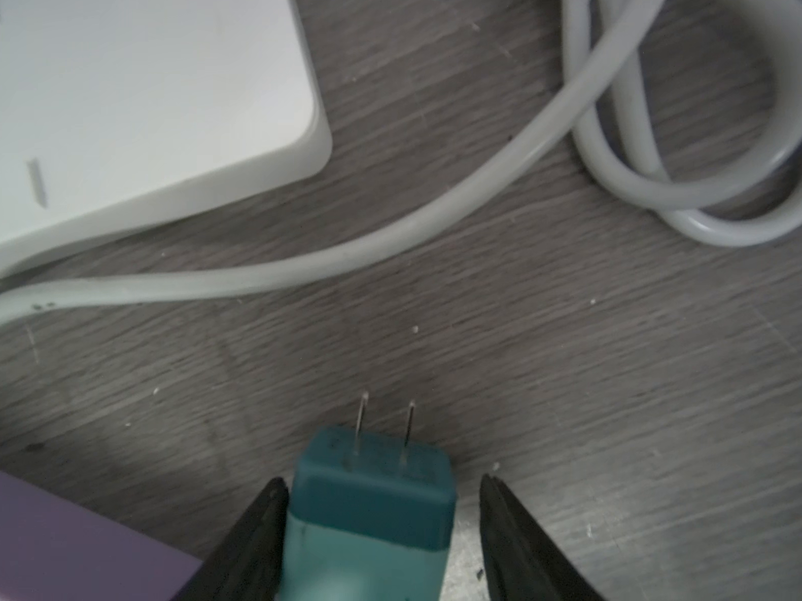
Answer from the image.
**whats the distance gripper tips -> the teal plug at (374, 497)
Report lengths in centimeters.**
2.0 centimeters

